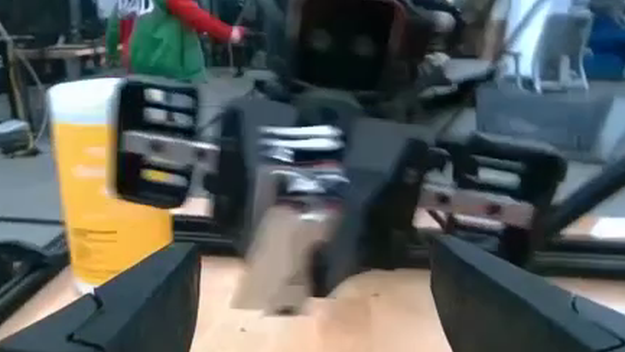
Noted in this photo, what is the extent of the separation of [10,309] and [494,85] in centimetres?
81.8

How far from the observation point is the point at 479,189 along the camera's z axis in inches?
8.02

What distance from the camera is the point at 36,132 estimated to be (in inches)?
161.33

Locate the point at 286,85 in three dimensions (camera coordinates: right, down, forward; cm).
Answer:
(-1.2, -4.0, 20.7)

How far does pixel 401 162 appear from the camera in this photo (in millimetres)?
174

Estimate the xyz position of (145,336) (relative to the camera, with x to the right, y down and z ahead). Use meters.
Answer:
(-0.026, 0.025, 0.070)

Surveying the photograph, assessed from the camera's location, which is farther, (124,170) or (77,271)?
(77,271)

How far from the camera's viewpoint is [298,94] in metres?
0.20

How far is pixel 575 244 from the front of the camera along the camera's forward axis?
573 millimetres

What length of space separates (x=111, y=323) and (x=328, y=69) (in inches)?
6.49

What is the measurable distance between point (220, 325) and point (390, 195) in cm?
30.8

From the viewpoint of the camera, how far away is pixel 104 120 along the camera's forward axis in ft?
1.31

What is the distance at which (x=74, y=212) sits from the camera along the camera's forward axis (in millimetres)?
432

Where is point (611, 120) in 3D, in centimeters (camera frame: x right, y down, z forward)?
(51.9, -9.8, 85.8)

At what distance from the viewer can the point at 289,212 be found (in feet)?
0.43

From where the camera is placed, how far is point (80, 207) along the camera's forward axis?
42.6 cm

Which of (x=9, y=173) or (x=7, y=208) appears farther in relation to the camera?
(x=9, y=173)

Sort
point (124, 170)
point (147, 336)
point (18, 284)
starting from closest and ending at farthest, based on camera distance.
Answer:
point (147, 336) < point (124, 170) < point (18, 284)

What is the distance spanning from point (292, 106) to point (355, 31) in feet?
0.14

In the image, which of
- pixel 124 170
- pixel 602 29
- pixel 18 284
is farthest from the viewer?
pixel 602 29

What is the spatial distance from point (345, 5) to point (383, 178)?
78 mm

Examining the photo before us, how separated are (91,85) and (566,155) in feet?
2.31

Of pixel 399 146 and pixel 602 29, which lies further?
pixel 602 29
